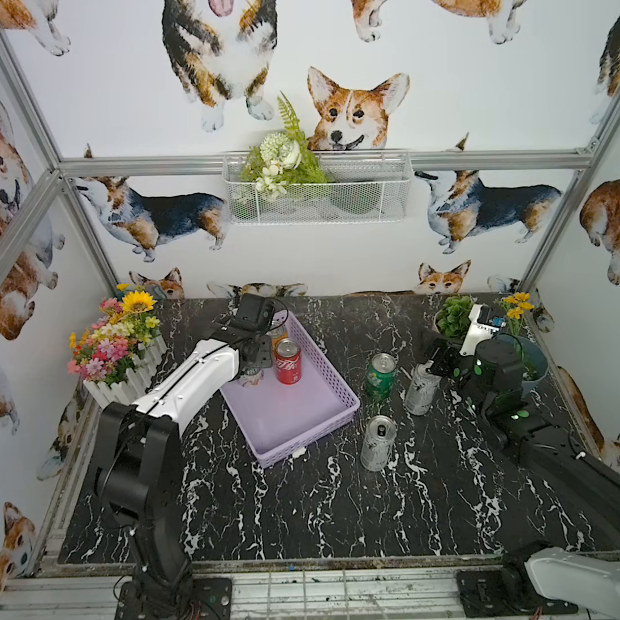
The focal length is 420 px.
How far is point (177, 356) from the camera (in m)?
1.114
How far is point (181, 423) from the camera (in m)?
0.519
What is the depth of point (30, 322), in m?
0.847
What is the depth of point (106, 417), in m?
0.492
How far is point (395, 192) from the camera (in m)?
0.992
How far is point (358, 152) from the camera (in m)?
0.949
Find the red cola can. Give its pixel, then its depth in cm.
(288, 351), 97.5 cm
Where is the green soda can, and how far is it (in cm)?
(380, 378), 95.5 cm
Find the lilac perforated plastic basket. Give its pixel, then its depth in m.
(283, 420), 1.064 m
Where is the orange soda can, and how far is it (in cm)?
(278, 330), 101.3 cm
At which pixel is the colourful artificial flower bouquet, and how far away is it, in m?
(105, 352), 0.893 m
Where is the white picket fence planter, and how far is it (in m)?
(142, 375), 1.003 m
